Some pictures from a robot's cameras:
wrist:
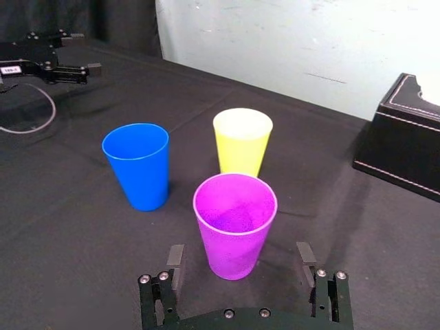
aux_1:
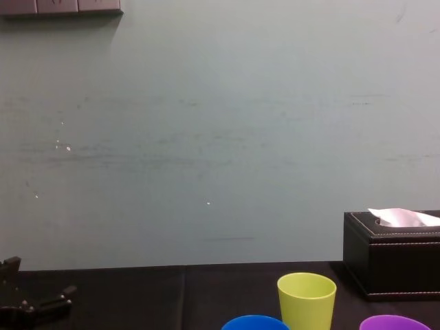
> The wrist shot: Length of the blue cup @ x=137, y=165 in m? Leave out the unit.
0.093
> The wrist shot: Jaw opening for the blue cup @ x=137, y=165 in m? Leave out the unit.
0.057
